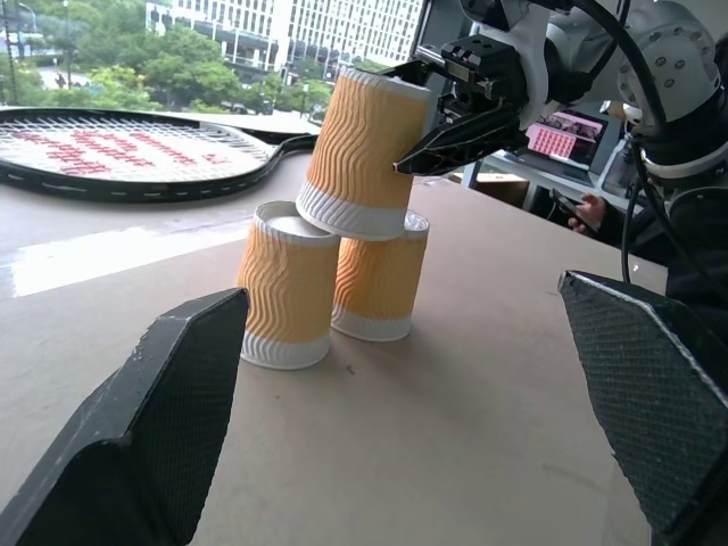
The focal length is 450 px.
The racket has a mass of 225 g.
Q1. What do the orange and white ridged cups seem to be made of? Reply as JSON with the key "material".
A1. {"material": "paper"}

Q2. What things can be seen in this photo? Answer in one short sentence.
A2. There are paper cups, a racket, a robot arm with a gripper, a laptop, a phone in someone's hand, and trees and buildings outside.

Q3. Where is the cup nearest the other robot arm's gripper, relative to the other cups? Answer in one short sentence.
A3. It is on top of the other two cups.

Q4. Which is the more distant of the surface at <445, 213> and the surface at <372, 490>?
A4. That's the surface at <445, 213>.

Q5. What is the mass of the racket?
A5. 225 g

Q6. How far do you reckon the surface at <404, 266> is from the pyramid located at <342, 228>?
A6. I get 6.3 cm.

Q7. I'd like the distance from the camera to the pyramid located at <342, 228>.
A7. Depth: 26.3 cm.

